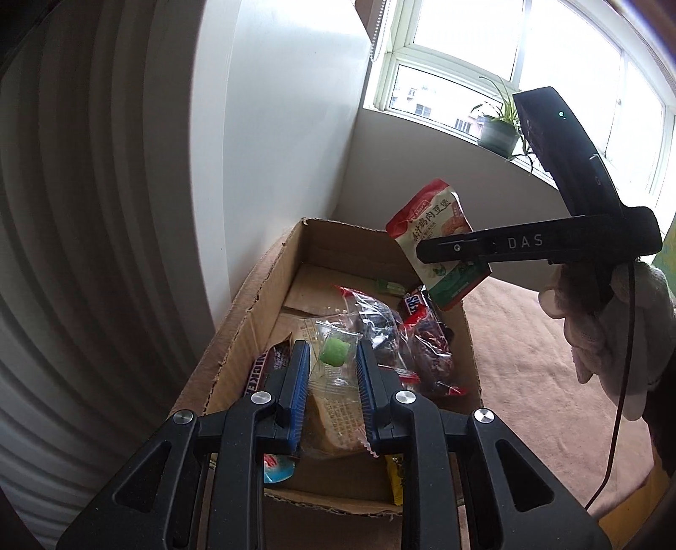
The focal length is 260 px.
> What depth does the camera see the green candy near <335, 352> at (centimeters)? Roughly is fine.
12
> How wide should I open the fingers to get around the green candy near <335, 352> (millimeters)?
13
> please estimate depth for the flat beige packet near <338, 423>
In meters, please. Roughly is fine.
0.14
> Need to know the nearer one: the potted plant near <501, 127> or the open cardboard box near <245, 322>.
open cardboard box
